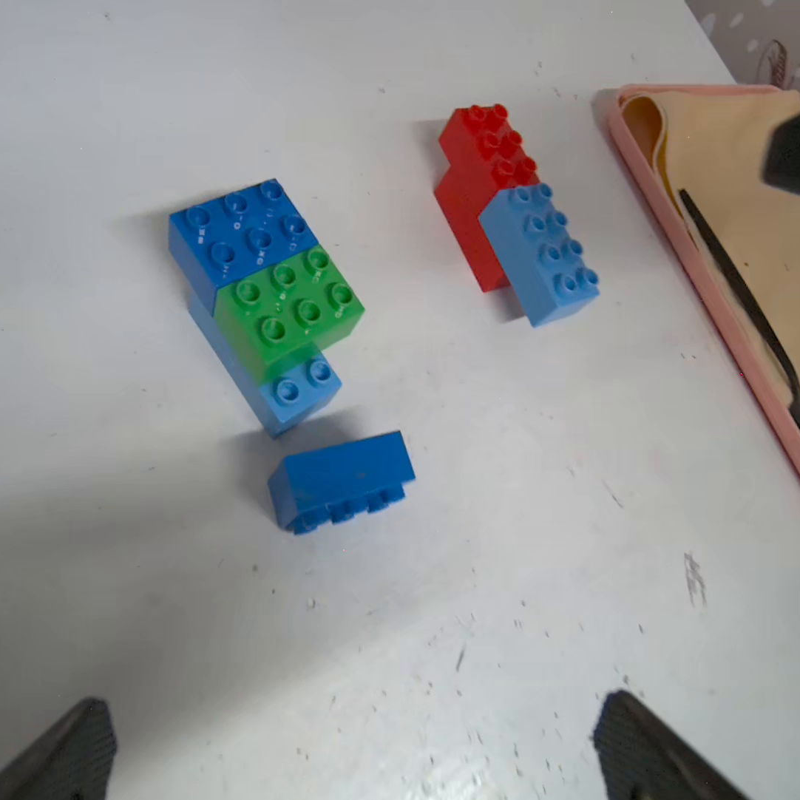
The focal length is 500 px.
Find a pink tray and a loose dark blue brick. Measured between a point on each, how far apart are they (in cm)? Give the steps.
Pink tray: pixel (633, 153), depth ~ 35.1 cm
Loose dark blue brick: pixel (341, 479), depth ~ 17.8 cm
Offset across the image ~ 28.4 cm
Depth offset = 35.1 - 17.8 = 17.3 cm
Total distance = sqrt(offset across the image**2 + depth offset**2) = sqrt(28.4**2 + 17.3**2) = 33.3 cm
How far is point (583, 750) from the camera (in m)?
0.211
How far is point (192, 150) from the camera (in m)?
0.238
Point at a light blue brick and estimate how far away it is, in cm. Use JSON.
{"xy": [510, 205], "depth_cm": 24.4}
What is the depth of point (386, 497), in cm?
18.7
